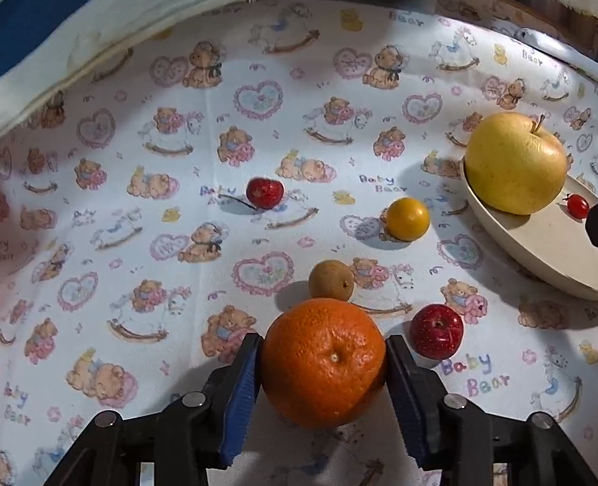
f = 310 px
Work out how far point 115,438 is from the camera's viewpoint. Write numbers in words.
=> six centimetres
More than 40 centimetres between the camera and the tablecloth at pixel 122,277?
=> no
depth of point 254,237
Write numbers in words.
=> twenty centimetres
